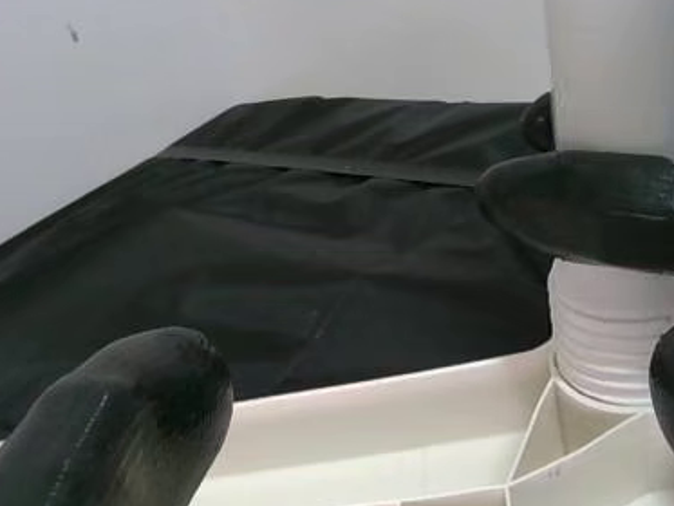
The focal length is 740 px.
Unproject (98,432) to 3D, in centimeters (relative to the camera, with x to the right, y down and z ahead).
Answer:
(-2.2, 1.7, 6.9)

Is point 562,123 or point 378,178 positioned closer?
point 562,123

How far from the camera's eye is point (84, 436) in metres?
0.07

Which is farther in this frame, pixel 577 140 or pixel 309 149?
pixel 309 149

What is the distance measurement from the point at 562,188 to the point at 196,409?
0.375 ft

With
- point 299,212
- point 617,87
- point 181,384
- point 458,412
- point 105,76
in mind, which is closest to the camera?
point 181,384

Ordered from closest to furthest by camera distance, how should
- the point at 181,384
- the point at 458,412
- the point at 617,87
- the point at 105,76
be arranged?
the point at 181,384
the point at 617,87
the point at 458,412
the point at 105,76

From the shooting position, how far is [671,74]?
0.16 m

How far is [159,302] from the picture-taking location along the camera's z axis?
396mm

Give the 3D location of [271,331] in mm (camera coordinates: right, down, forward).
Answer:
(-30, 37, 342)

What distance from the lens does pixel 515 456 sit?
200mm

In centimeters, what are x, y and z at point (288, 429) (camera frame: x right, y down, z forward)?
(-1.6, 5.8, 24.0)

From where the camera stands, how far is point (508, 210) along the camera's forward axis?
181mm

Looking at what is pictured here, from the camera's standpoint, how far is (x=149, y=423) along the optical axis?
0.08 metres

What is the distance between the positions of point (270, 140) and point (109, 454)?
1.644ft

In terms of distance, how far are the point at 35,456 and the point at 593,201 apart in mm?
136

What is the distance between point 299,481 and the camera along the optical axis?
0.24 metres

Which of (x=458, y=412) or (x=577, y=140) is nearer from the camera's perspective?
(x=577, y=140)

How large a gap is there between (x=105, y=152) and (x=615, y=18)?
1.584 feet

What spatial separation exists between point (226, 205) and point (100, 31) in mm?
191

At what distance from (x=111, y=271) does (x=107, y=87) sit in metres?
0.19

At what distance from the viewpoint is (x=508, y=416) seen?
0.23 meters

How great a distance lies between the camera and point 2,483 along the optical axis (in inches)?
2.47
